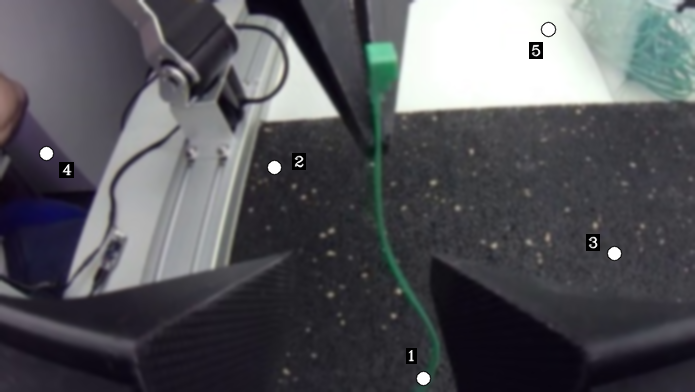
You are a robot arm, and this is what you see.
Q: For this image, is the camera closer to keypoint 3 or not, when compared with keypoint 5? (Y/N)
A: Y
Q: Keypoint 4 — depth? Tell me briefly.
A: The distance from the camera to keypoint 4 is 122 cm.
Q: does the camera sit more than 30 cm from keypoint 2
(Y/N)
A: Y
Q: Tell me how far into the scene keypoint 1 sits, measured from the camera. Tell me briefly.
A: The camera's distance to keypoint 1 comes out to 29 cm.
